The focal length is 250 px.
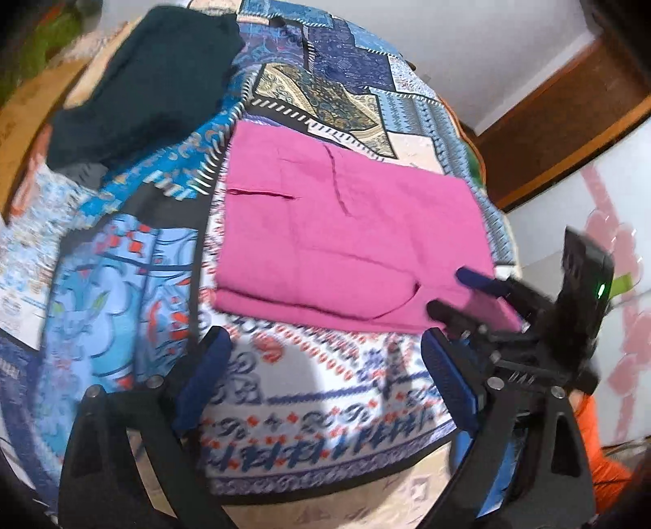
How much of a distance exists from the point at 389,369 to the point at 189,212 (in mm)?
159

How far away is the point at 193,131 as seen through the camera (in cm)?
18.0

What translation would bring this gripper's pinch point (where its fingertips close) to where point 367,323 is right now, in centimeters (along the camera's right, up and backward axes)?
(2.3, 0.0, -0.6)

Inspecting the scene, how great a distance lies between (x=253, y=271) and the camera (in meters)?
0.12

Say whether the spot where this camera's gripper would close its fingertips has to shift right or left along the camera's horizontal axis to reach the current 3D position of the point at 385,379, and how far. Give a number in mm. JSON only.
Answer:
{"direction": "right", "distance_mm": 31}

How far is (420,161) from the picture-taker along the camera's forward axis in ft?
1.23

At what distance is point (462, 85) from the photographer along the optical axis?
1.36 meters

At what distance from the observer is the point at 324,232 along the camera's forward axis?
16.5 cm

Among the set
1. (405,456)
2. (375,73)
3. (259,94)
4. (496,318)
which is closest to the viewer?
(405,456)

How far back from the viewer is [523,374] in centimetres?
11.2

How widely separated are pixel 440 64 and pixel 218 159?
6.093 feet

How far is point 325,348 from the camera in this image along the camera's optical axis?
0.395 ft

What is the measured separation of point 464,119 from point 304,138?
228.6 cm

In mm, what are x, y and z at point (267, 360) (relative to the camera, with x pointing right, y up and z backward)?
(-27, -46, -107)

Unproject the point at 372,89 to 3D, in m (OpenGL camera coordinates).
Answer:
(0.094, 0.357, -0.423)

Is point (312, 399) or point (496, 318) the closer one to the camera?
point (312, 399)

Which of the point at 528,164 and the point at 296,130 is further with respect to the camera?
the point at 528,164

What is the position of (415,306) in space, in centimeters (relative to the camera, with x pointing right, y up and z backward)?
(6.2, -3.1, -16.6)

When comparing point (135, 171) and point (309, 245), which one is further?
point (135, 171)

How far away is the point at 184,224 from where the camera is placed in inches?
5.58

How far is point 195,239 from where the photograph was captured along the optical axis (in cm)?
13.8

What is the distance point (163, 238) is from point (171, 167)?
0.194 ft

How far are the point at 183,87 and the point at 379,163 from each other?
0.807 feet

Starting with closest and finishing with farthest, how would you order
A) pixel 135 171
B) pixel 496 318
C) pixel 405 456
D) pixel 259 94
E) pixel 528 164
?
pixel 405 456 < pixel 135 171 < pixel 496 318 < pixel 259 94 < pixel 528 164

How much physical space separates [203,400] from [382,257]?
14.9 centimetres

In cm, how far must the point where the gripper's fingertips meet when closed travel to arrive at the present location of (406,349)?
5.1

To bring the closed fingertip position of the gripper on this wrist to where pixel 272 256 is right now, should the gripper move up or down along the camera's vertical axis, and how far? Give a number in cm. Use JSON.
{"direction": "up", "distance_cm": 3.8}
